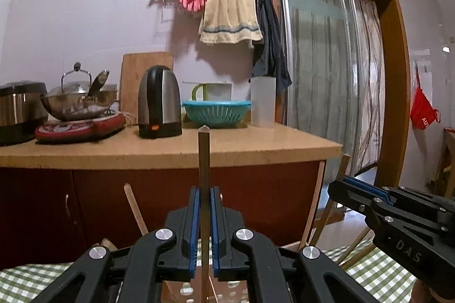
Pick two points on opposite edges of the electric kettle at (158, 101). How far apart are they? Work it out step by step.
True size ≈ 14.0 cm
Edge pixels: (137, 102), (180, 100)
Apparent size = sqrt((180 - 137)^2 + (102 - 100)^2) = 43 px
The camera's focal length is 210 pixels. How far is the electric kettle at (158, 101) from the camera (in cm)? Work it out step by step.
Distance from the camera = focal length * true size / apparent size = 210 * 14.0 / 43 = 68.4 cm
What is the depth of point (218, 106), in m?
0.76
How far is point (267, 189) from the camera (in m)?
0.56
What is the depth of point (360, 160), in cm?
157.3
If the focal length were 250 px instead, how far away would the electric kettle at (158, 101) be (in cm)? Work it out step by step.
Distance from the camera = focal length * true size / apparent size = 250 * 14.0 / 43 = 81.4 cm
